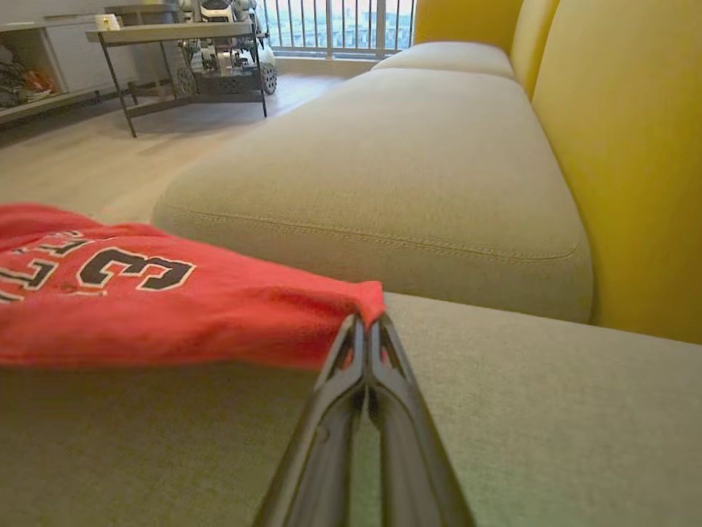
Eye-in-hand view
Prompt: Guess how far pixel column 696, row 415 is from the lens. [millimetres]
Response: Pixel column 696, row 415 sits about 148mm away.

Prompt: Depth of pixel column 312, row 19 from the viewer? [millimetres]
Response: The camera is 3419mm from pixel column 312, row 19.

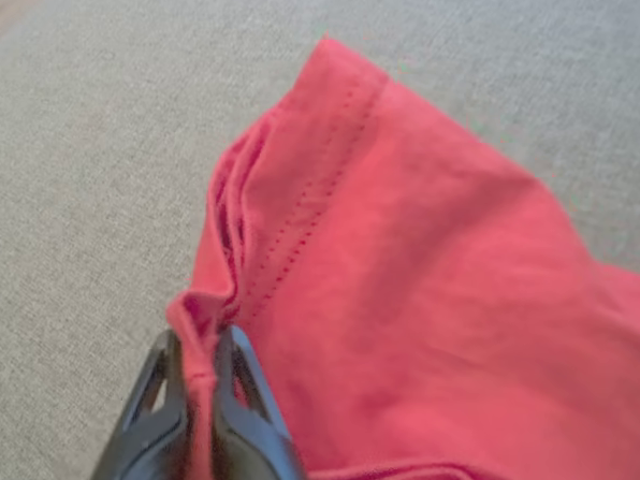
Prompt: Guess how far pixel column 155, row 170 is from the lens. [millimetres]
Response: Pixel column 155, row 170 sits about 252mm away.

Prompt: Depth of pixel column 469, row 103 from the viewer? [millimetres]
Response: The camera is 210mm from pixel column 469, row 103.

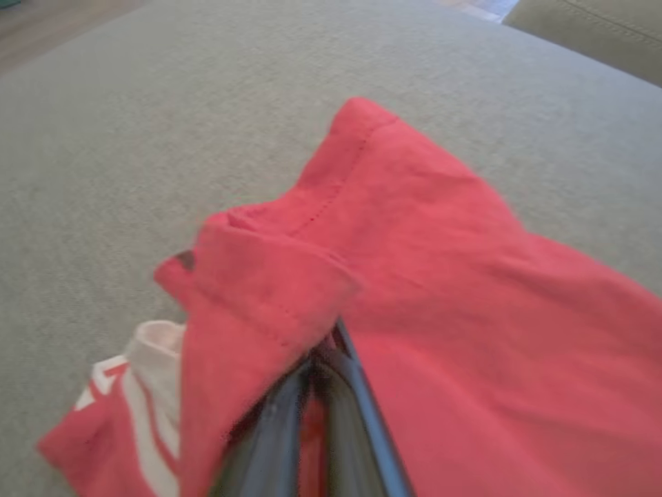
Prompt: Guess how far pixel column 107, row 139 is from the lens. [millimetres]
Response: Pixel column 107, row 139 sits about 238mm away.

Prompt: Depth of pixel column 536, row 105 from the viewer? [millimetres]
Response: The camera is 206mm from pixel column 536, row 105.

